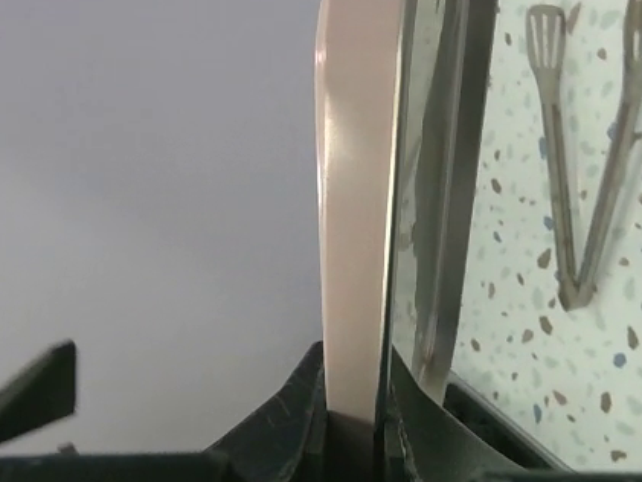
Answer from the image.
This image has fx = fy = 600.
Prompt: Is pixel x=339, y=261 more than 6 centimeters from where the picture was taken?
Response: yes

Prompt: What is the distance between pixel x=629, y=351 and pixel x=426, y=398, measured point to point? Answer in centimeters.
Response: Somewhere around 46.2 centimeters.

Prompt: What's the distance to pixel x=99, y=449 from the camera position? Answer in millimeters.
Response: 828 millimeters or so.

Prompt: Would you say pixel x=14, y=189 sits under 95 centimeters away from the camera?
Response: yes

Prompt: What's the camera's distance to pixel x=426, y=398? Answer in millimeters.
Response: 100 millimeters from the camera.

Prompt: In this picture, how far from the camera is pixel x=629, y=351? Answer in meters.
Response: That's 0.486 meters.

